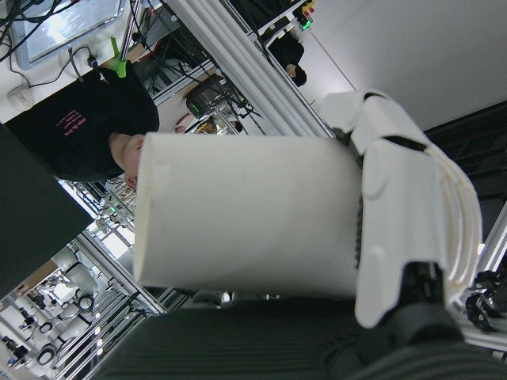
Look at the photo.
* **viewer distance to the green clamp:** 42.2 inches.
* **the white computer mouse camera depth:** 37.8 inches.
